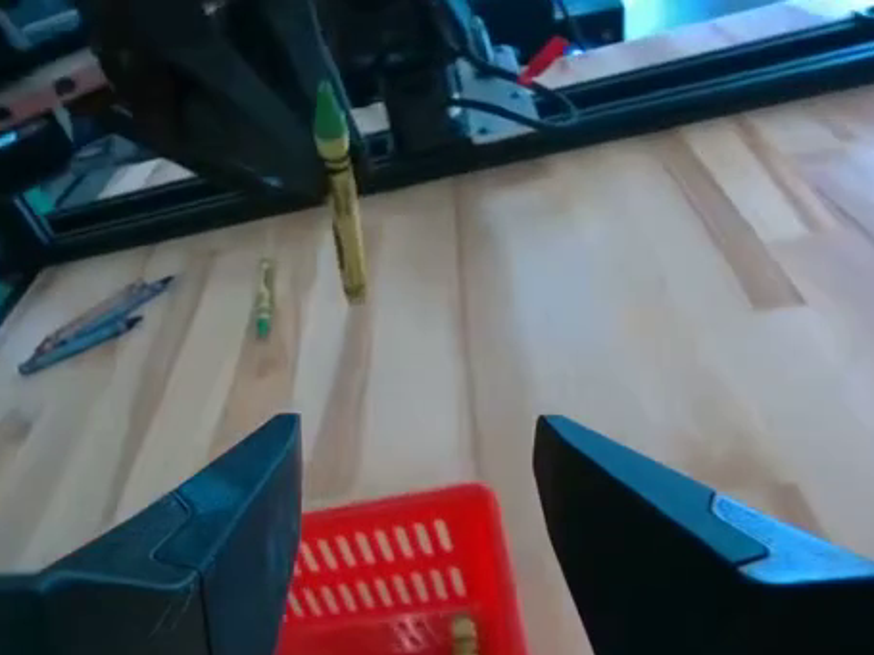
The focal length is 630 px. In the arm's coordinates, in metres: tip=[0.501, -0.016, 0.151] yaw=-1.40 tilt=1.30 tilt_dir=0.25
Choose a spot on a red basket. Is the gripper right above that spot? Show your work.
Red basket: at (402, 567)
Spot straight below the gripper: below the picture
Offset right in the picture ≈ -0.031 m
Offset up in the picture ≈ 0.056 m
Picture right, in the arm's axes = (cos(yaw), sin(yaw)) = (cos(-1.40), sin(-1.40)) = (0.170, -0.985)
Picture up, in the arm's axes = (-sin(yaw), cos(yaw)) = (0.985, 0.170)
Move = offset right · picture right + offset up · picture up = -0.031 · (0.170, -0.985) + 0.056 · (0.985, 0.170) = (0.050, 0.040) m
Target = tip + move = (0.501, -0.016) + (0.050, 0.040) = (0.551, 0.024) m
Distance to move = √(0.050² + 0.040²) = 0.064 m
Lined up (within 0.02 m)? 0.064 ≥ 0.02, so no
